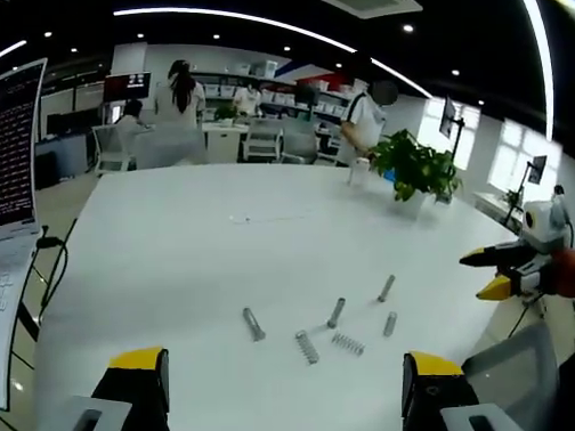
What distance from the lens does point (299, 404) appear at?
226 millimetres

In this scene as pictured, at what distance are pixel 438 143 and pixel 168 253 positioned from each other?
621.3 cm

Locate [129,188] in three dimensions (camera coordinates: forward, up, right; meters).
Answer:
(0.752, 0.115, -0.579)

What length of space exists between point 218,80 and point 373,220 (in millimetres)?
5441

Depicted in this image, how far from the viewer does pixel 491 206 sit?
237.9cm

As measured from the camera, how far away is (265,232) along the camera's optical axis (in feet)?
1.986

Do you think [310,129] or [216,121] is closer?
[310,129]

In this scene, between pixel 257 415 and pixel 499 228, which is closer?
pixel 257 415

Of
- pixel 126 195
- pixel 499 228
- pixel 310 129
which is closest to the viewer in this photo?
pixel 126 195

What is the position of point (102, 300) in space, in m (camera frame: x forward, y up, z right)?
(0.304, -0.133, -0.319)

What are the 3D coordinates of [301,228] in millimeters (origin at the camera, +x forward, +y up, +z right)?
(653, -35, 38)

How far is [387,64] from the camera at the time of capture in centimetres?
442.1

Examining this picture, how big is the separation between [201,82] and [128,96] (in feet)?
8.775

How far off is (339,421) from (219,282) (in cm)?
30.2

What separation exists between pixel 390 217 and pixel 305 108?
5.209 metres

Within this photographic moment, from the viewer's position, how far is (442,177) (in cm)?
77.1

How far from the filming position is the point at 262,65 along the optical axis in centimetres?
514.2

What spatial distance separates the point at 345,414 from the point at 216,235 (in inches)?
18.09

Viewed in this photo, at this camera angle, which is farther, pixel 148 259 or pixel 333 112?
pixel 333 112

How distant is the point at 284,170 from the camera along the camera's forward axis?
122.0 centimetres

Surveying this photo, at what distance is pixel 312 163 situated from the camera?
8.183 feet

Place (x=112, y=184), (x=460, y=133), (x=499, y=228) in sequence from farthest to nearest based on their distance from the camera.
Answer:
(x=460, y=133)
(x=499, y=228)
(x=112, y=184)

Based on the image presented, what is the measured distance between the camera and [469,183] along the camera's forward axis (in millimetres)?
4208
